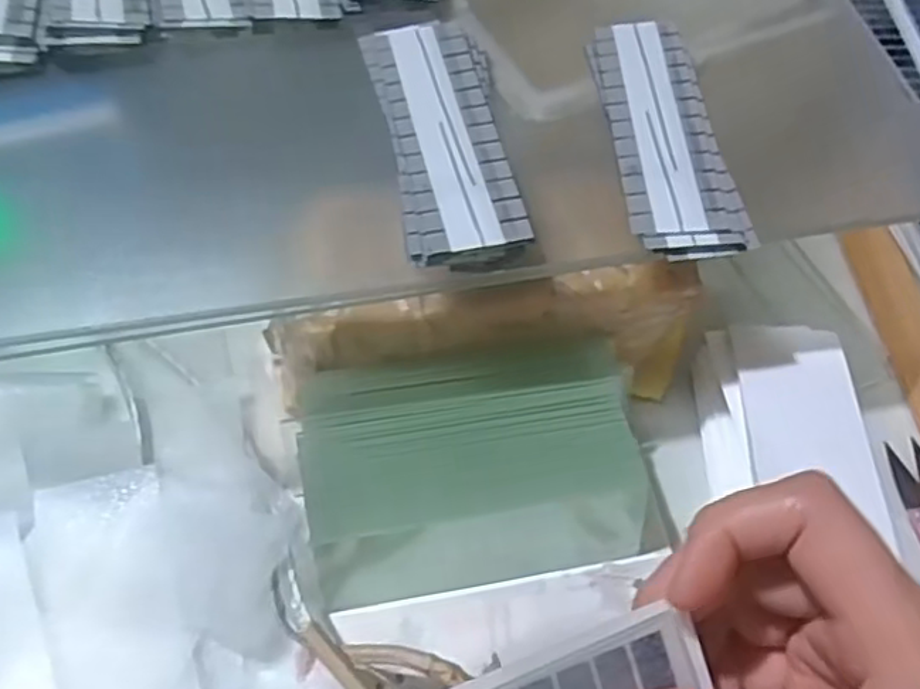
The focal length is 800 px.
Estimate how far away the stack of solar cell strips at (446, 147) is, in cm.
32.6
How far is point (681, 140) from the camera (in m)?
0.339
